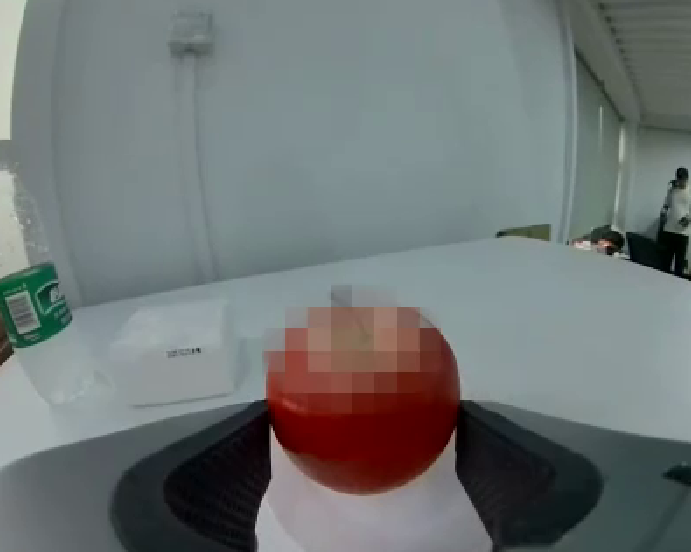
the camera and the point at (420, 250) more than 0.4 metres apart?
Yes

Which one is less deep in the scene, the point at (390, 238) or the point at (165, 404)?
The point at (165, 404)

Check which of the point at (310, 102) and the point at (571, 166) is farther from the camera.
The point at (571, 166)

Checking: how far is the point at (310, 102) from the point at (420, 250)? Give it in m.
0.43 metres

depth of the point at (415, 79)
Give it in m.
0.63 metres

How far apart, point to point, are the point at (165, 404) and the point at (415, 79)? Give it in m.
0.86 metres

